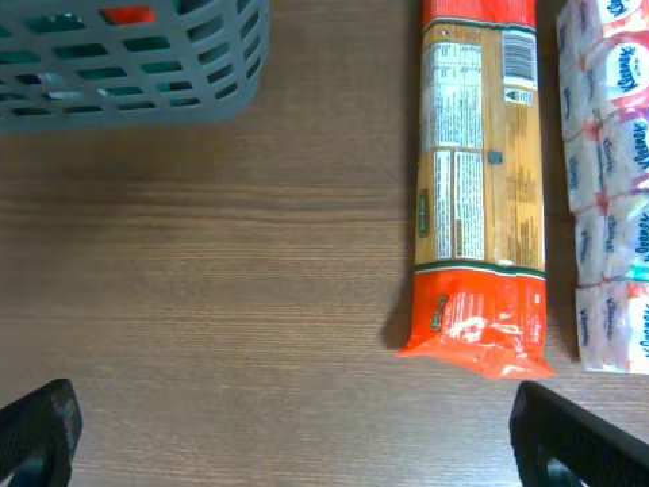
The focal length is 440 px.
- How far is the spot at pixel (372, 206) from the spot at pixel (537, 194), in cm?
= 11.0
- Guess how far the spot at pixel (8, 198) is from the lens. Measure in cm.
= 32.7
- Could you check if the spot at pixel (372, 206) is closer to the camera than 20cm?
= No.
